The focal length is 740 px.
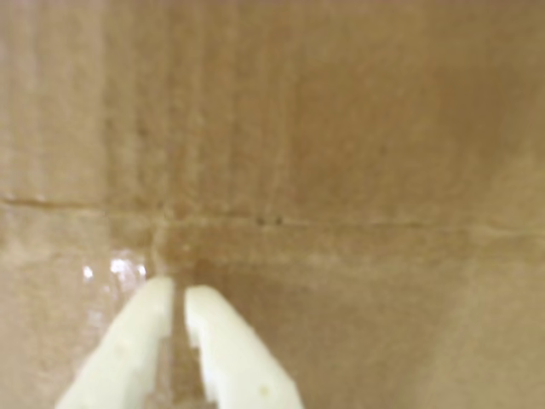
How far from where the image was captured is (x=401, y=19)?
0.307ft

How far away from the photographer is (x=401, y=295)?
0.342ft

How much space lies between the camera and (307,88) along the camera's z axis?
0.096 m

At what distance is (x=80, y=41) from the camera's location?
9.4 cm

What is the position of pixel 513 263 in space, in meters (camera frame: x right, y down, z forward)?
(0.035, 0.009, 0.103)

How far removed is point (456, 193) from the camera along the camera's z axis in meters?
0.100

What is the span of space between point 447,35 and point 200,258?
0.045 metres

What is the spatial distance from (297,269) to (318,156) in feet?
0.055

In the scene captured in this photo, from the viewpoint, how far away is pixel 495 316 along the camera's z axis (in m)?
0.106

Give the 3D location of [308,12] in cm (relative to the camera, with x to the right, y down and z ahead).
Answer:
(0.5, -2.4, 9.3)

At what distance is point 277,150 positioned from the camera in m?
0.098

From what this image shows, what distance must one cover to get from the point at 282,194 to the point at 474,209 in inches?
1.06

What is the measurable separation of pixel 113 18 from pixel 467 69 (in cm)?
4.7

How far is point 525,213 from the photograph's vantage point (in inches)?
3.99

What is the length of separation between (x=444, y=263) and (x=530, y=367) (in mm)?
22

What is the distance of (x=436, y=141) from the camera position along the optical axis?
98mm

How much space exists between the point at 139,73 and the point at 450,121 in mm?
42

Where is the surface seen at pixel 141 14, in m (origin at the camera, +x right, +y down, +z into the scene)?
(-0.016, -0.024, 0.093)
